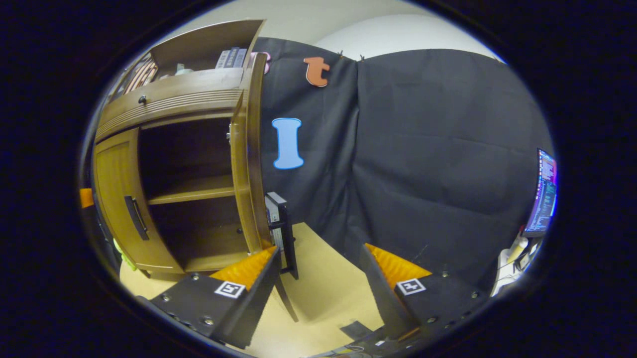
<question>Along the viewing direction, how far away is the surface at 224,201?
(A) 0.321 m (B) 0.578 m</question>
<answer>B</answer>
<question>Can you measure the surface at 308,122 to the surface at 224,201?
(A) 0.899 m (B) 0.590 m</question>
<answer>B</answer>
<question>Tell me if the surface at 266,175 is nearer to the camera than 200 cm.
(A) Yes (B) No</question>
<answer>A</answer>
